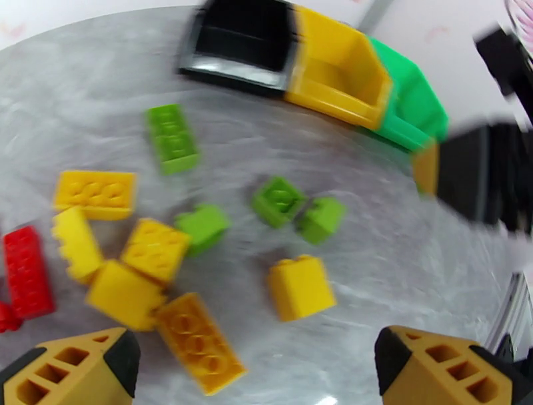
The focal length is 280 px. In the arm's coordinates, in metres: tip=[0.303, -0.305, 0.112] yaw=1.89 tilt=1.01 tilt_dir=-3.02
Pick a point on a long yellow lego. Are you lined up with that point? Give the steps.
Long yellow lego: pixel (200, 343)
Where the gripper would land if it went straight down: (221, 345)
Error right in the picture ≈ -0.014 m
Error up in the picture ≈ 0.000 m
Picture right, in the arm's axes = (cos(yaw), sin(yaw)) = (cos(1.89), sin(1.89)) = (-0.314, 0.949)
Picture up, in the arm's axes = (-sin(yaw), cos(yaw)) = (-0.949, -0.314)
Move = error right × picture right + error up × picture up = -0.014 × (-0.314, 0.949) + 0.000 × (-0.949, -0.314) = (0.004, -0.013) m
Target = tip + move = (0.303, -0.305) + (0.004, -0.013) = (0.307, -0.318) m
Length of the move = √(0.004² + (-0.013)²) = 0.014 m
Lined up (within 0.02 m)? 0.014 < 0.02, so yes
